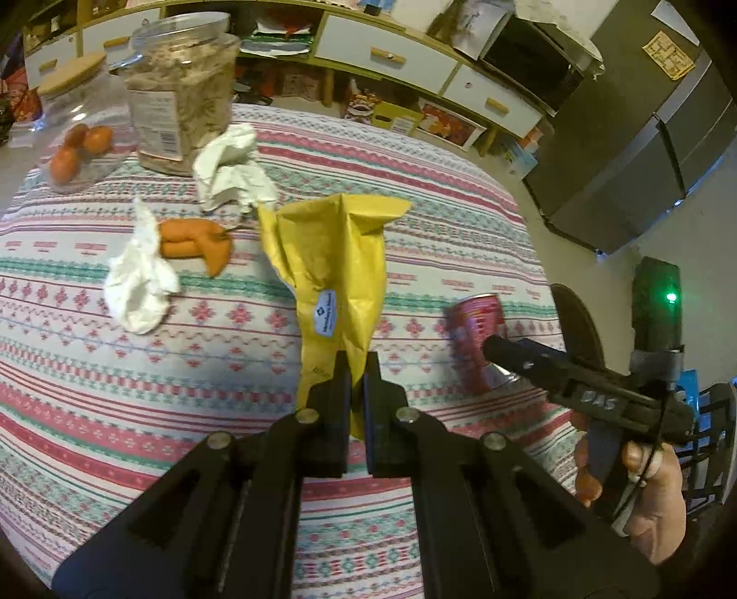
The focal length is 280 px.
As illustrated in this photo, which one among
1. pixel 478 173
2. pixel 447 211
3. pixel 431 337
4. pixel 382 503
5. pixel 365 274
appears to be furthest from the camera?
pixel 478 173

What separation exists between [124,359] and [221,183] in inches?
5.91

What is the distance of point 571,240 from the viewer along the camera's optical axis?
115.6 cm

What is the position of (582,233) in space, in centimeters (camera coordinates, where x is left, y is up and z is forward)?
(-116.9, 28.9, 108.9)

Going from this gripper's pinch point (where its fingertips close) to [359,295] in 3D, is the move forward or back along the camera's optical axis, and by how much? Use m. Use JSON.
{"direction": "back", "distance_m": 0.024}

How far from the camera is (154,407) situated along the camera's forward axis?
13.7 cm

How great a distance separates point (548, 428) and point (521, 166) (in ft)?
4.281

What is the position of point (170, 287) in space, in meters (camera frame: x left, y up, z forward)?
(0.120, 0.001, 0.154)

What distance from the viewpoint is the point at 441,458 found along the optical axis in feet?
0.185

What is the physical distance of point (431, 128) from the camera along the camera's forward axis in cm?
101.6

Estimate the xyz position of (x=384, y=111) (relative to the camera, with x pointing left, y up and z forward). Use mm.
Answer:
(-98, 611, 832)

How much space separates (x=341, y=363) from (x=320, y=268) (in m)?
0.044

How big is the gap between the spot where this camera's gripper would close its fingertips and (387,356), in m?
0.087

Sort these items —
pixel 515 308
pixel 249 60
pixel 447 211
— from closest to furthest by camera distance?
1. pixel 515 308
2. pixel 447 211
3. pixel 249 60

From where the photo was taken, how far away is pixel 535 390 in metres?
0.249

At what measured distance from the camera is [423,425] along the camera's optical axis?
7.0 cm

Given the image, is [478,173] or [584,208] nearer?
[478,173]

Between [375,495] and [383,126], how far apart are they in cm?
102.8

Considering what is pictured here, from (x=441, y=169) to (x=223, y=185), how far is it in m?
0.288

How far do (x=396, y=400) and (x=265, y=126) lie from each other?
1.041 feet

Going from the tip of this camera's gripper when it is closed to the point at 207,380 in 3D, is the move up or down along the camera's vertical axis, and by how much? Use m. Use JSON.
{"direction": "down", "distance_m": 0.024}

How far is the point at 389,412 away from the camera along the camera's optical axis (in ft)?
0.257

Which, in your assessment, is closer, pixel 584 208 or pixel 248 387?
pixel 248 387

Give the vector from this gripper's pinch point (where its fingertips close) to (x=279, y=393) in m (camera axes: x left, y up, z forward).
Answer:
(0.050, -0.034, 0.043)

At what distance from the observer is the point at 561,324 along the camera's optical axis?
45.5cm

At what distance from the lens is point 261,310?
0.194 m
